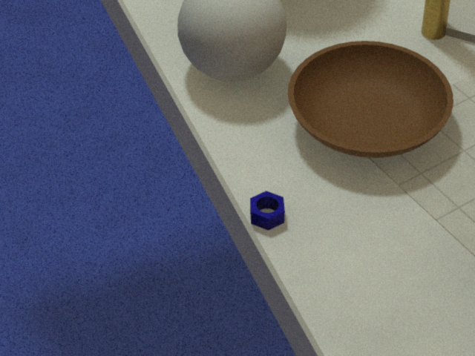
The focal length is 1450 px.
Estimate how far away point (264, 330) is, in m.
1.47
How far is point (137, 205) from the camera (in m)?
1.59
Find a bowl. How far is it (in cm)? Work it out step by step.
Location: (370, 99)
Edges: (289, 99), (453, 99)
Size in the image = 453 - 289 = 164 px
Physical size ≈ 8.2 cm
Distance = focal length · physical size / size in the image = 1450 · 8.2 / 164 = 72.5 cm
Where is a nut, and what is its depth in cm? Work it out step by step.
Location: (269, 203)
Edges: (267, 191), (267, 229)
Size in the image = 229 - 191 = 38 px
Physical size ≈ 1.9 cm
Distance = focal length · physical size / size in the image = 1450 · 1.9 / 38 = 72.5 cm
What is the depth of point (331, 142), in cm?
70.7
